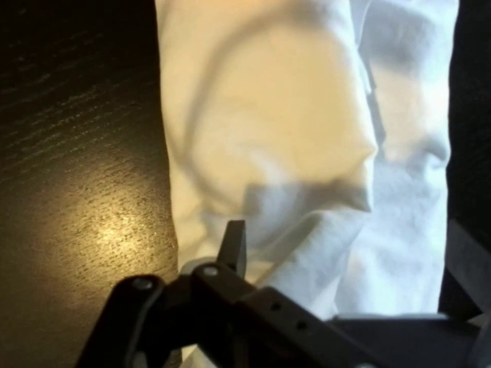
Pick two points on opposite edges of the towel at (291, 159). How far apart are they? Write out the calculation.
Actual size ≈ 15.9 cm
Opposite edges: (169, 159), (448, 159)
Size in pixels = 448 − 169 = 279 px
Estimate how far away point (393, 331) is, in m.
0.091
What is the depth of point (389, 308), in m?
0.200
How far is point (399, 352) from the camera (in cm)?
8.4
